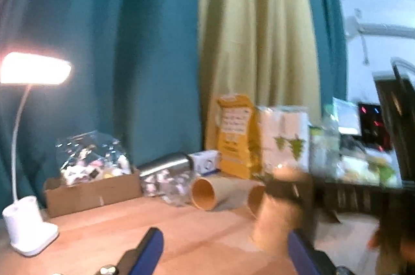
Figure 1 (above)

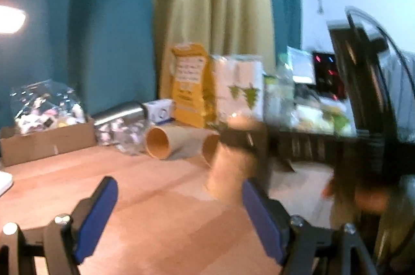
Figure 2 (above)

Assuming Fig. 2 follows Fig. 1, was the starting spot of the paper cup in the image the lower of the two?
Yes
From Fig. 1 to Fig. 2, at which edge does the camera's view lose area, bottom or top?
Top
